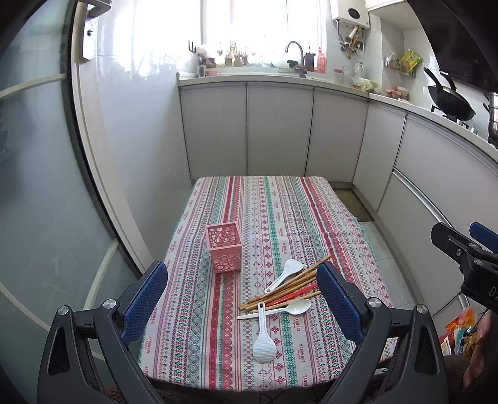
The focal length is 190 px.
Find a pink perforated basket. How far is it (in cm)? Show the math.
Pixel: (223, 240)
Edges: (221, 223), (229, 271)
Apparent span = √((229 - 221)² + (271 - 223)²) = 49 px
Real span ≈ 11.9 cm
Depth = focal length · real span / apparent span = 190 · 11.9 / 49 = 46.1 cm
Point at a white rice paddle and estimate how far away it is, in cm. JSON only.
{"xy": [263, 348], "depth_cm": 29.6}
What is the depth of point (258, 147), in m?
1.176
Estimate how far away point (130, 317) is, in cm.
6.6
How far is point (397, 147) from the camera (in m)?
0.734
